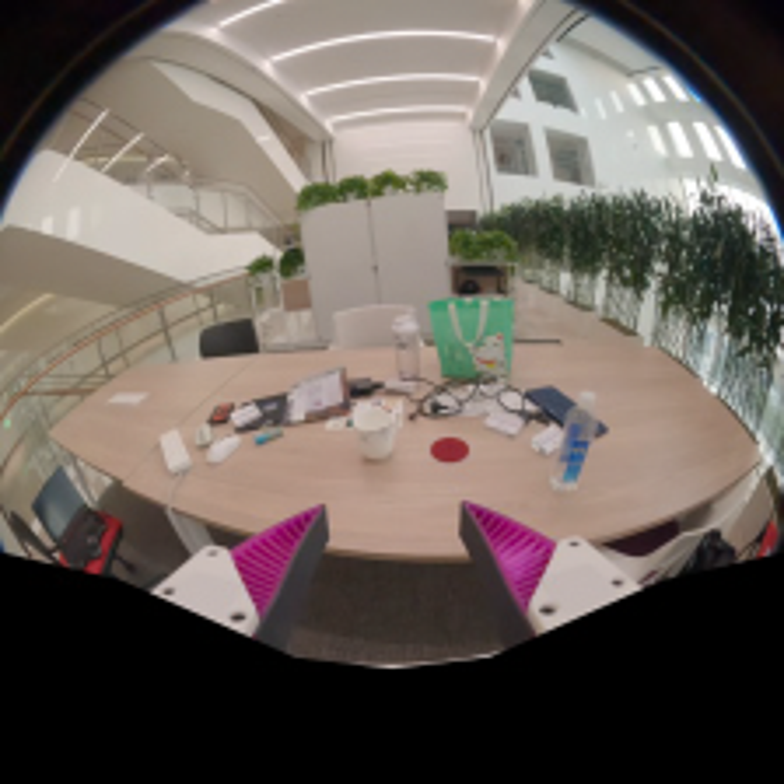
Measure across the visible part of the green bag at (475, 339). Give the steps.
Actual span ≈ 25.0 cm
Edge pixels: (435, 339), (512, 339)
Span in pixels = 512 − 435 = 77 px
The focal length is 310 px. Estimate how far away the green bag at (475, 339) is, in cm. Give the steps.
Depth = focal length × actual span ÷ span in pixels = 310 × 25.0 ÷ 77 = 100.6 cm
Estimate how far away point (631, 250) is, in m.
1.991
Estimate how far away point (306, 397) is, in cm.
96.3
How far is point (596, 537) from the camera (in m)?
0.407
